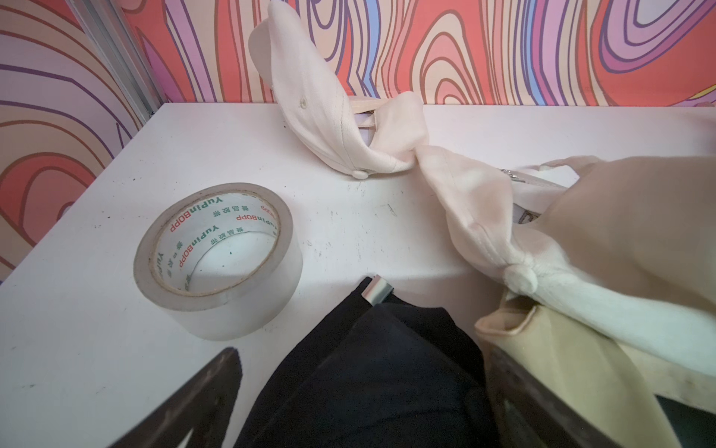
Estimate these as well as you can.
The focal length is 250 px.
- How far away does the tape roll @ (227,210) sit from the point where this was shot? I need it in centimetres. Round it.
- 20 cm.
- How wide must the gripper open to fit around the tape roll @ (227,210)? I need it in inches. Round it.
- 4 in.
